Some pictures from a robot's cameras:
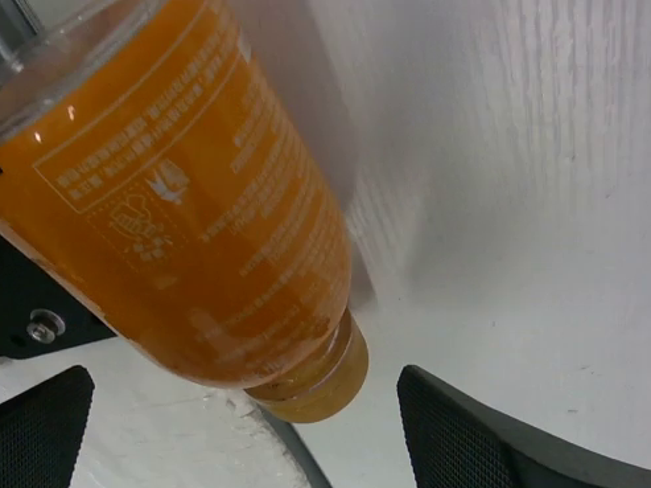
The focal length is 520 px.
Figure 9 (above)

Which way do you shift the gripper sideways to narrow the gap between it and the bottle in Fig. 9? left
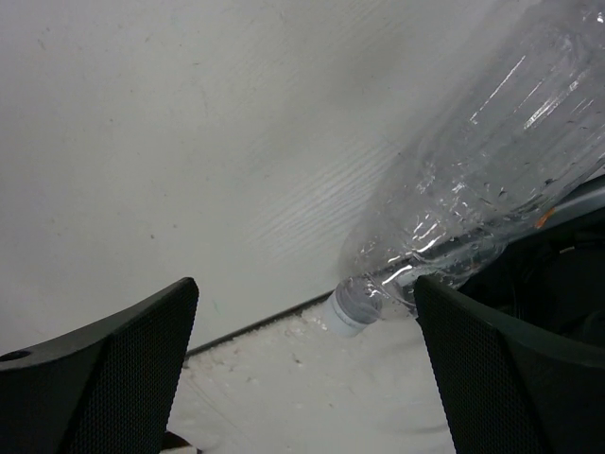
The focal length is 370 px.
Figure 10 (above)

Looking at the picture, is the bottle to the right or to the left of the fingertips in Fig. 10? right
